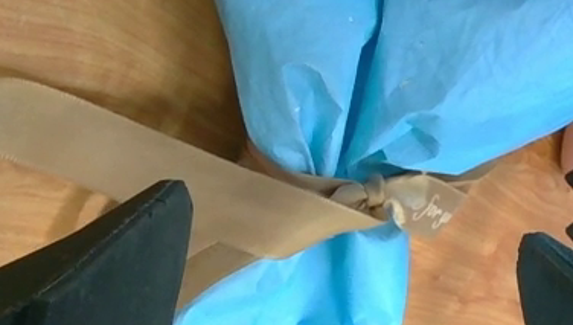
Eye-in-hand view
In terms of depth, which comes first from the camera: the point at (x=442, y=279) or the point at (x=191, y=5)? -> point at (x=191, y=5)
Order the point at (x=270, y=276) and the point at (x=70, y=147) by distance to the camera: which is closest? -> point at (x=70, y=147)
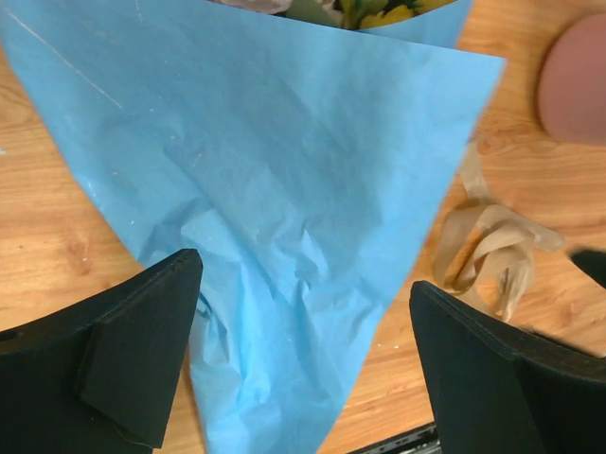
In terms of depth, which comes first from the camera: the point at (x=389, y=362) or the point at (x=46, y=398)? -> point at (x=46, y=398)
Order the point at (x=401, y=344) and the point at (x=420, y=221) by distance to the camera: which is closest? -> point at (x=420, y=221)
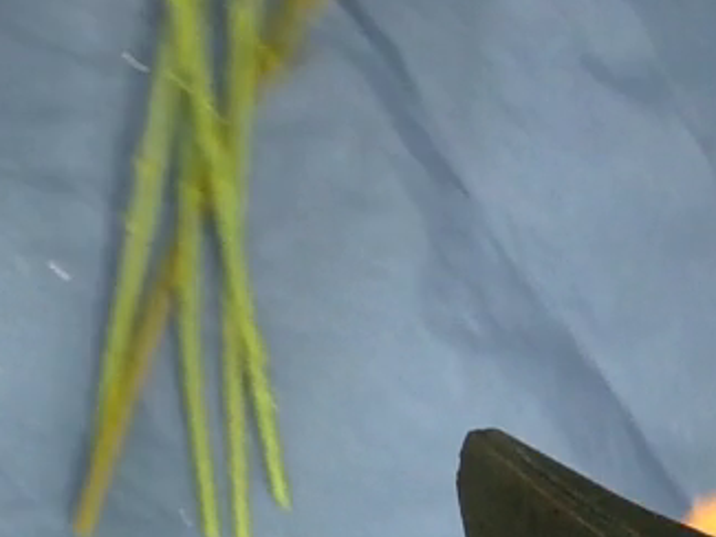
In terms of depth, which comes first from the camera: the point at (x=126, y=414) or the point at (x=679, y=304)? -> point at (x=126, y=414)
Order the point at (x=565, y=201) and the point at (x=192, y=62) by distance to the camera: which is closest? -> point at (x=192, y=62)
